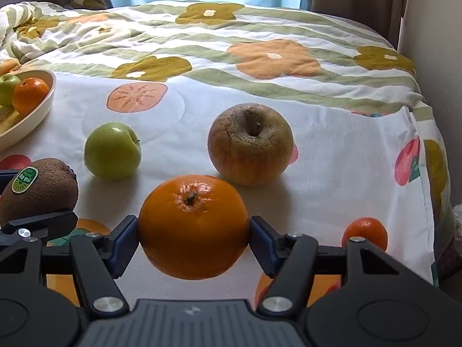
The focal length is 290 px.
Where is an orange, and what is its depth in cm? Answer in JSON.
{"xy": [194, 226], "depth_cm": 11.8}
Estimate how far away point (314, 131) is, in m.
0.302
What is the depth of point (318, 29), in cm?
94.3
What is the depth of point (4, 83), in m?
0.366
